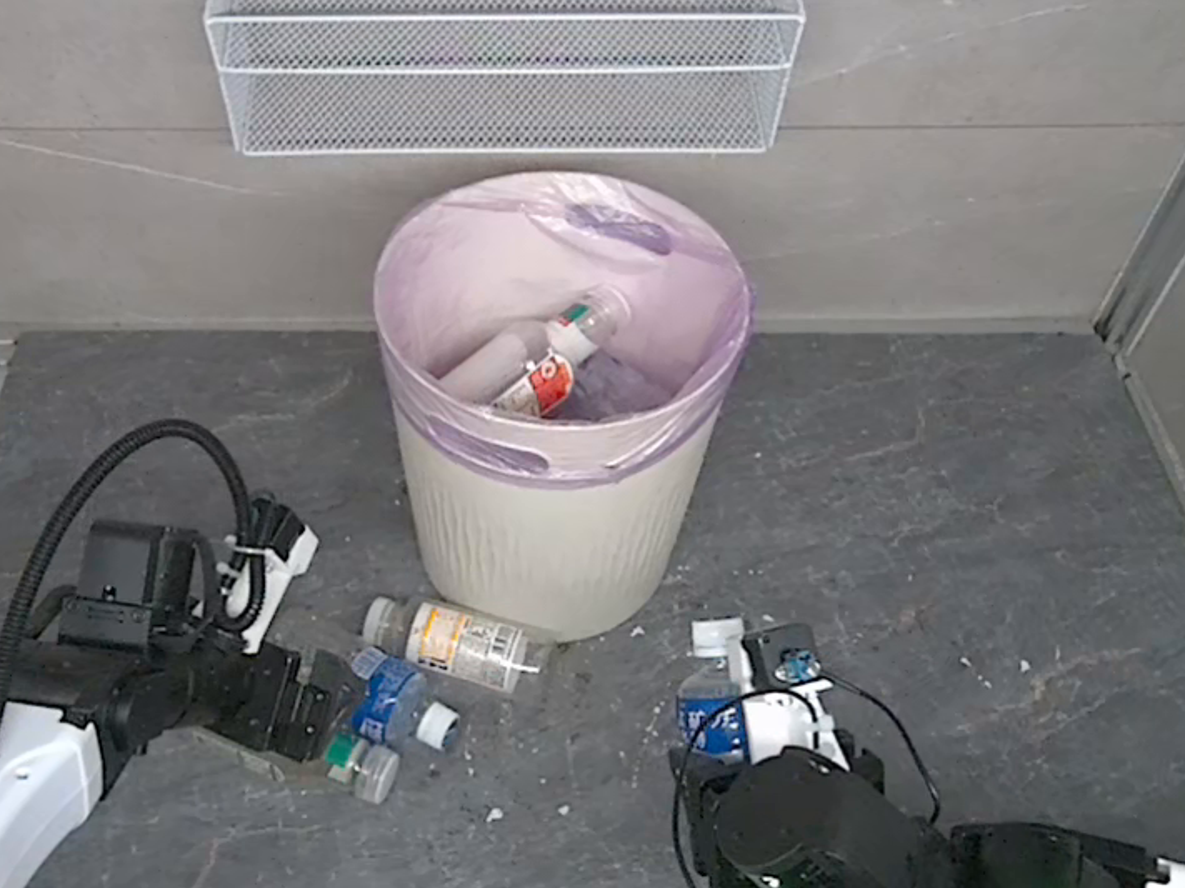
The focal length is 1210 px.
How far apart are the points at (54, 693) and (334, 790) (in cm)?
37.3
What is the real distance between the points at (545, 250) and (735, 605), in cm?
34.2
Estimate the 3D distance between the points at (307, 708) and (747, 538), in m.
0.470
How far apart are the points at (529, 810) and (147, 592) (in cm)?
38.7
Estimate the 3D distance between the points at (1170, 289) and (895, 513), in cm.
38.7
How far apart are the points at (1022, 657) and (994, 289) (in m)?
0.415
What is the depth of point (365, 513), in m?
1.100
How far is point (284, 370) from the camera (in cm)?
119.7
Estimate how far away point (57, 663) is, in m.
0.606
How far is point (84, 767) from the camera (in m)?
0.568
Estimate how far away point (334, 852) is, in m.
0.895
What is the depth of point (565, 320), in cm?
96.2
